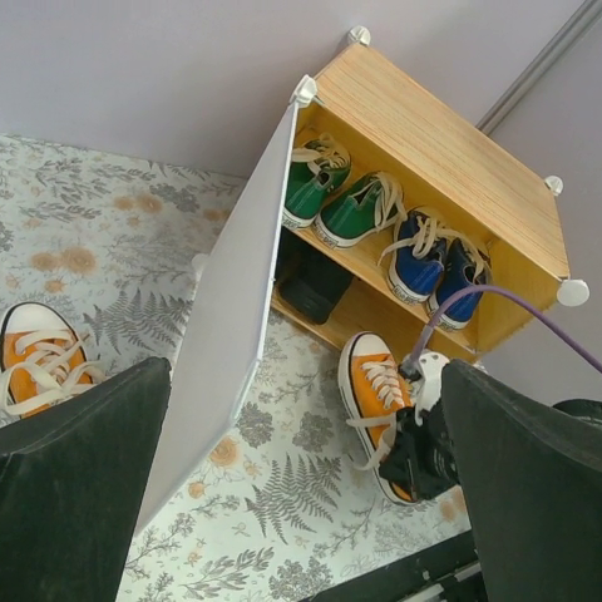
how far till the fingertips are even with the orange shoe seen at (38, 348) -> Approximately 0.205m.
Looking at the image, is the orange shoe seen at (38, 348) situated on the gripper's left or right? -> Left.
